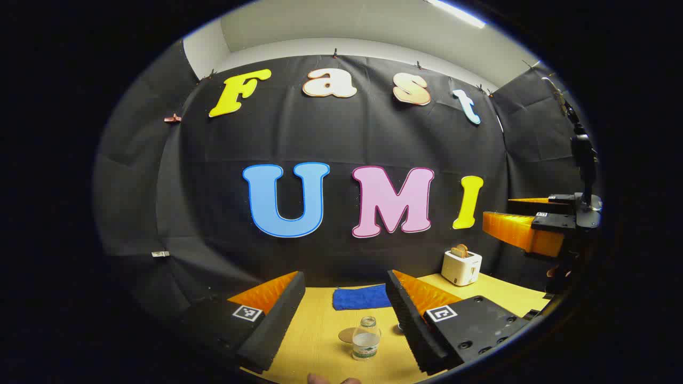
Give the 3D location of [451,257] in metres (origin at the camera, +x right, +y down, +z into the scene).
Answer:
(0.534, 0.358, 0.701)

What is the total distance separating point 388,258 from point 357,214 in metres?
0.28

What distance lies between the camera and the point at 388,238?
26.91 inches

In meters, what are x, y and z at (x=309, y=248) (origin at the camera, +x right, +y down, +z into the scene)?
(-0.144, 0.237, 0.645)

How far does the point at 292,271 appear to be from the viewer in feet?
2.14

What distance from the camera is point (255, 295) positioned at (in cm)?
9.0

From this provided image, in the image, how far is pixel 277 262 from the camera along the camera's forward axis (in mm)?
638

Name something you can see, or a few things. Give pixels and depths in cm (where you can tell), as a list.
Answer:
- white toaster [462,266]: 60.0 cm
- blue towel [361,297]: 62.8 cm
- water bottle [365,338]
- yellow table [315,347]

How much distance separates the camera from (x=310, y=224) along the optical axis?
618 millimetres

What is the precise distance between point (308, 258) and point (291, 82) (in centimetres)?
87.0

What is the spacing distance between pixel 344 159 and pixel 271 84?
540 mm

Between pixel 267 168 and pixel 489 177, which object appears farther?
pixel 489 177

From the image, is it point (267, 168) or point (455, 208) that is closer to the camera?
point (267, 168)

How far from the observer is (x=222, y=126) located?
55.4 cm

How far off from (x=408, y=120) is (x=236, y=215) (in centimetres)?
84.7

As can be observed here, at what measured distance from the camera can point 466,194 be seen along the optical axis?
70.7 cm

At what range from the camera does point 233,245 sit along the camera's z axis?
23.85 inches
